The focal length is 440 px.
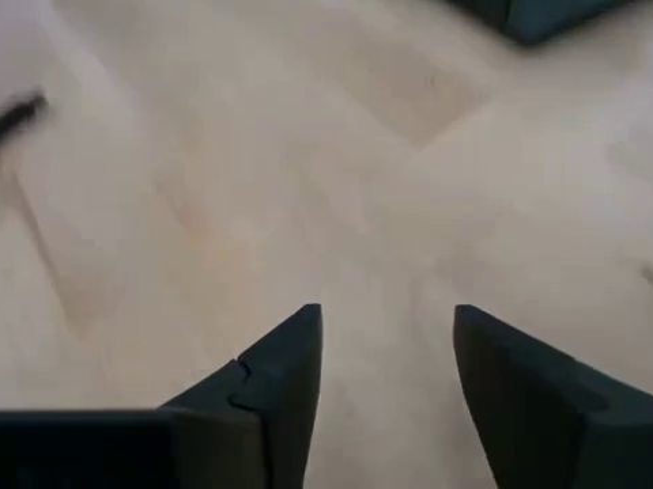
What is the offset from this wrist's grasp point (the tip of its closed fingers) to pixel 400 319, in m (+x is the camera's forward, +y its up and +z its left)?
(0.031, -0.005, -0.009)

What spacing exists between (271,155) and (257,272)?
2.38 inches

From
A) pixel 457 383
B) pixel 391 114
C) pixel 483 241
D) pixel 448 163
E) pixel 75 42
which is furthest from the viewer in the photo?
pixel 75 42

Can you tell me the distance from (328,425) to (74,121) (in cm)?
19.9

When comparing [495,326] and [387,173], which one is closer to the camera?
[495,326]

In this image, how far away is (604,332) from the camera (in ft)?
0.42

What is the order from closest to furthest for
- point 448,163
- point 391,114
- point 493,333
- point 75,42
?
point 493,333 → point 448,163 → point 391,114 → point 75,42

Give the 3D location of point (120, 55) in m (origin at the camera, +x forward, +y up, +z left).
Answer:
(0.260, 0.111, 0.120)

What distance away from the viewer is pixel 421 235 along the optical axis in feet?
0.52

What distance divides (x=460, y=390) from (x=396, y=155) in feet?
0.33

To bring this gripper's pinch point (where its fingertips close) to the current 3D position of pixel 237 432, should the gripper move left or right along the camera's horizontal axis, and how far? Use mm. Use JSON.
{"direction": "left", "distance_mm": 25}

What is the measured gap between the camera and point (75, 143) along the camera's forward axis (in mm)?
214

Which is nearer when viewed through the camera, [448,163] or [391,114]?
[448,163]

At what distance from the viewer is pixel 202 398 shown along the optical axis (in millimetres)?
61

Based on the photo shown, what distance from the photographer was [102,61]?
0.26 meters

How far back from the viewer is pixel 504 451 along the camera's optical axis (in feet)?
0.26

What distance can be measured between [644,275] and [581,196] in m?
0.04

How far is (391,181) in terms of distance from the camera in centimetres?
17.6

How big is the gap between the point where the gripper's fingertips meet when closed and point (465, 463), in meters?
0.04

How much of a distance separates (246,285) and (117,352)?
0.152ft

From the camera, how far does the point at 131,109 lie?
0.742 ft

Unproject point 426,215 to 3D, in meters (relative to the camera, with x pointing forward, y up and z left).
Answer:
(0.164, 0.011, -0.038)

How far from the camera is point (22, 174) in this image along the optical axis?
0.673 ft

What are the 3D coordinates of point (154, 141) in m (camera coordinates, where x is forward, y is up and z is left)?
(0.208, 0.048, 0.080)

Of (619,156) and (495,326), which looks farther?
(619,156)

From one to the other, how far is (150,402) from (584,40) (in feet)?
0.83

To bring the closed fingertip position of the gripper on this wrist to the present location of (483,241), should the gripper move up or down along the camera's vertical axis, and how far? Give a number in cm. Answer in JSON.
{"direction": "up", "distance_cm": 2.0}
